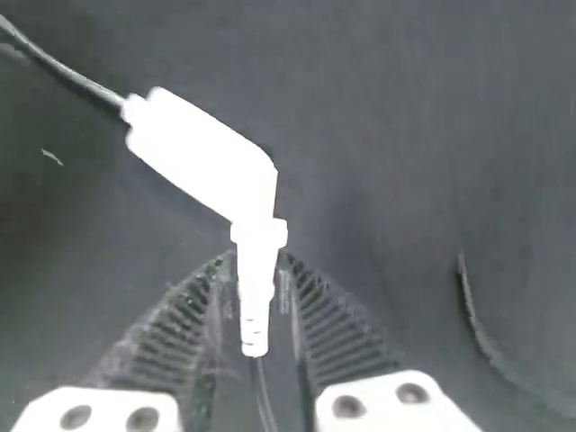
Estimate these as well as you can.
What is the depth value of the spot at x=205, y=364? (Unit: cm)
8.9 cm

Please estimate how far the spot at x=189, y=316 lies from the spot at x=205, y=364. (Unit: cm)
1.3 cm

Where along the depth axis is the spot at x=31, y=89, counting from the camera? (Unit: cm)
16.8 cm

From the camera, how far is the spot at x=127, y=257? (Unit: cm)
18.4 cm

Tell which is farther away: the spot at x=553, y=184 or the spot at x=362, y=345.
The spot at x=553, y=184

